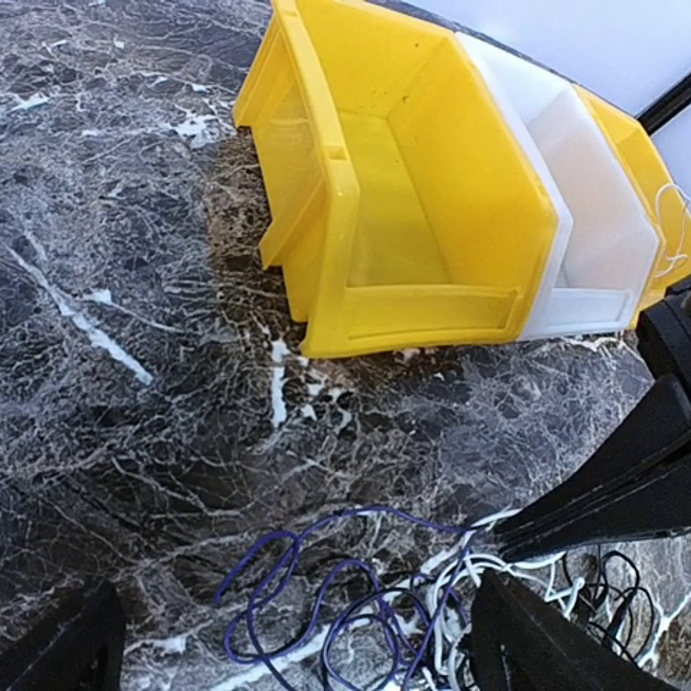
gripper pushed 10 centimetres where it points... still short of the white bin at (x=606, y=244)? Answer yes or no.
Yes.

how far left or right do the fingers have to go to be in line with the white bin at (x=606, y=244)
Report lengths in cm. Leave out the unit. Use signs: + is right.
+20.9

Is the yellow bin at (x=411, y=231) less than 30 centimetres from the gripper's fingertips? Answer yes or no.
Yes.

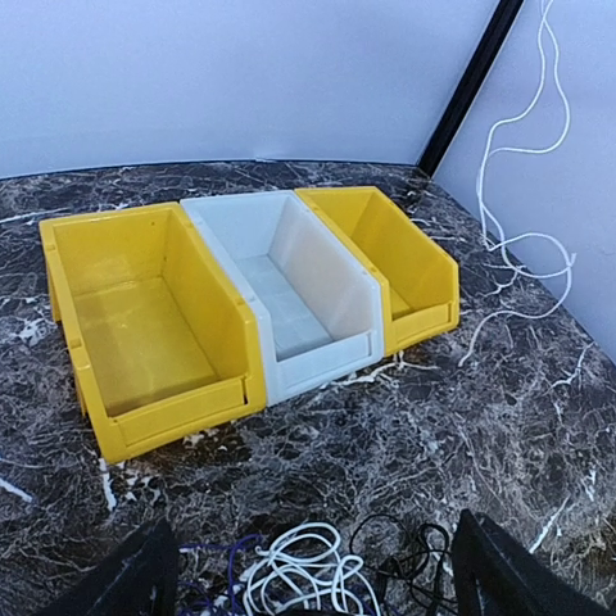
gripper pushed 70 centimetres where it points... still short of the white bin at (x=315, y=300)? Answer yes or no.
No.

how far left or right do the fingers have to go to be in line with the yellow bin at (x=158, y=327)
Report lengths in cm. Leave out the unit. Count right as positive.
-12.7

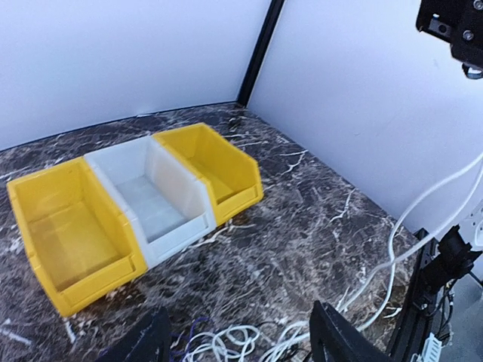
gripper pushed 37 centimetres where it points... still short of the yellow bin at (x=83, y=250)? Answer yes or no.
No.

how far left or right do the fingers have to go to be in line with the white bin at (x=164, y=203)
Report lengths in cm. Leave out the unit. Positive means right.
-11.8

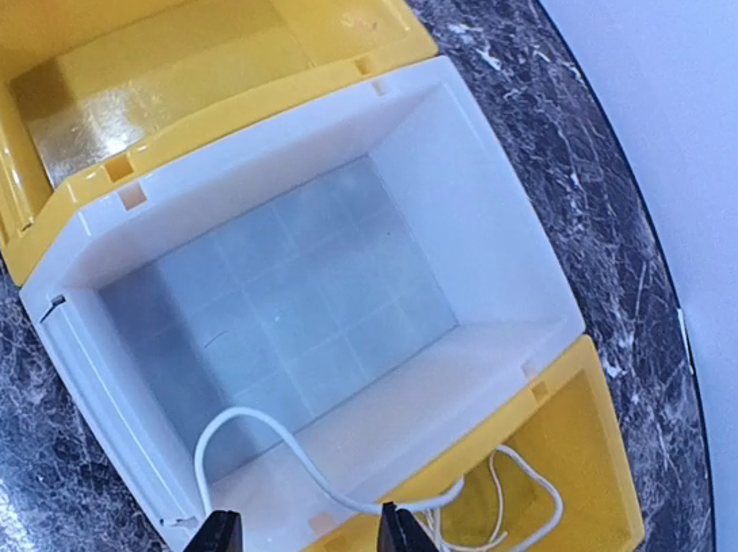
gripper pushed 10 centimetres where it points... still short of the yellow bin at (x=87, y=79)? Answer yes or no.
Yes.

how far left or right do the fingers have to go to be in line with the white bin at (x=343, y=271)
Report lengths in cm. Leave out the unit. Positive means right.
+1.5

